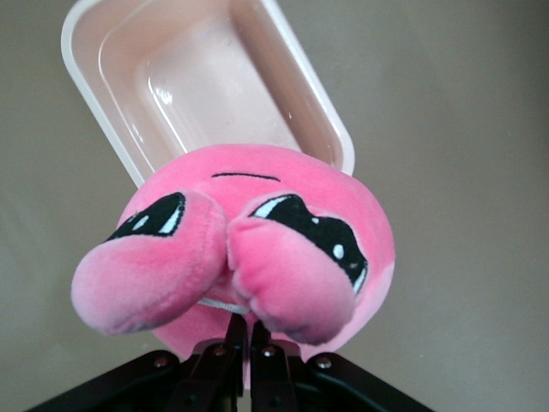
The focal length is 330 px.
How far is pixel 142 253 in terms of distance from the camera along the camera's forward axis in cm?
11.6

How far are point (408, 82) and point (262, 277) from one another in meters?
0.48

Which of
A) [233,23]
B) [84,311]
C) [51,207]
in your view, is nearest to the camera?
[84,311]

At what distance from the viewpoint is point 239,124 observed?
1.667 ft

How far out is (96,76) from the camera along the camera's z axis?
41.2 centimetres

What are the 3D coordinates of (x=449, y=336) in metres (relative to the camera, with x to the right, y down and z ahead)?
(0.283, 0.210, 0.537)

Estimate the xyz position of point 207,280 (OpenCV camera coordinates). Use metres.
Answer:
(-0.026, 0.028, 0.125)

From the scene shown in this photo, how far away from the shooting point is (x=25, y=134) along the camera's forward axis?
52.0 centimetres

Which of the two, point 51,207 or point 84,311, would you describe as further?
point 51,207

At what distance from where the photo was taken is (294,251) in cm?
12.9

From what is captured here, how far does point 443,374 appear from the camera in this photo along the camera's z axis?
54.4cm

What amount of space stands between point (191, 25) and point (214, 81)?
0.09m

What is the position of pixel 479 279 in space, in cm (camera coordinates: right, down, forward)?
(32.6, 11.5, 52.7)

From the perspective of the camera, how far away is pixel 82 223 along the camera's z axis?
1.746 feet

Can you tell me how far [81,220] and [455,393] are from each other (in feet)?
2.22

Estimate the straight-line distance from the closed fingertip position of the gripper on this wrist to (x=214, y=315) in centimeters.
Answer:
2.2

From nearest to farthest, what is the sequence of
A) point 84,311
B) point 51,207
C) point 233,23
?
point 84,311
point 233,23
point 51,207

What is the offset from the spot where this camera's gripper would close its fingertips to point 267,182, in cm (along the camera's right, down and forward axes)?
(0.6, -7.3, 1.5)

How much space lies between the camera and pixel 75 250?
0.54 metres

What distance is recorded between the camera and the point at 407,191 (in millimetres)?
516

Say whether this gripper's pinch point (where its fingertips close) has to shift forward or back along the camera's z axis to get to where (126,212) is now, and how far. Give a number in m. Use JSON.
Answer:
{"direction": "forward", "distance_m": 0.026}

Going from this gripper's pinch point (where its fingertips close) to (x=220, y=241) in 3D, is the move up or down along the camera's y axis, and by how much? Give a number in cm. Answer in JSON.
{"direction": "up", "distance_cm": 4.6}

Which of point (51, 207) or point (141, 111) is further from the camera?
point (51, 207)

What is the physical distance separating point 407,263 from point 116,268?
1.632ft

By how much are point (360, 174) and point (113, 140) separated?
348 mm

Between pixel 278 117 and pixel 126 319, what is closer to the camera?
pixel 126 319

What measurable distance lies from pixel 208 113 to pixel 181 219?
1.346 ft
